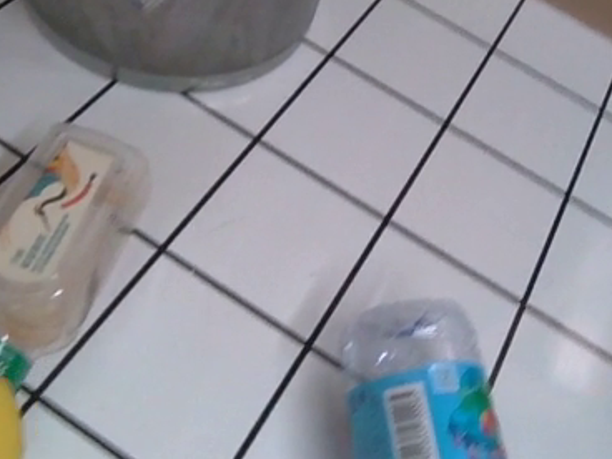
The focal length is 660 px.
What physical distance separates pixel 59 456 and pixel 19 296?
8.2 centimetres

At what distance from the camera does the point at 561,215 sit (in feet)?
1.491

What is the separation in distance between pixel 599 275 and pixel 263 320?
22.8 centimetres

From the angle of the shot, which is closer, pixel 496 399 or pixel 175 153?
pixel 496 399

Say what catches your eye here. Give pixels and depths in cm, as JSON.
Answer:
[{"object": "blue-labelled bottle", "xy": [429, 428], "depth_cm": 29.4}, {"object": "crushed beige-labelled bottle", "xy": [47, 235], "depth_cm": 31.1}]

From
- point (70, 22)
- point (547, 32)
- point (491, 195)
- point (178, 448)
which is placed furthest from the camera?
point (547, 32)

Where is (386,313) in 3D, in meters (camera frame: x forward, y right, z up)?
(0.332, 0.040, -0.041)

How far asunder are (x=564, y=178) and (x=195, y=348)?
0.946 feet

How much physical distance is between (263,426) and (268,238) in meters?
0.109

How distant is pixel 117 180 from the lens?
1.107 feet

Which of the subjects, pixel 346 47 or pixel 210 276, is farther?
pixel 346 47

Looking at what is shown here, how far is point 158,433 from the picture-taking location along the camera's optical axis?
337 millimetres

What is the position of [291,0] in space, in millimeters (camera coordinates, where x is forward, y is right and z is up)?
(399, -9, 142)

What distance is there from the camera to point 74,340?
0.350 m

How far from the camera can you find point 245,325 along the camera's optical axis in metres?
0.372

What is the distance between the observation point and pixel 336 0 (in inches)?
20.21

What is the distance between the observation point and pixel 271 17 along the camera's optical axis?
1.309 ft

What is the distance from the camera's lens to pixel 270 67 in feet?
1.491
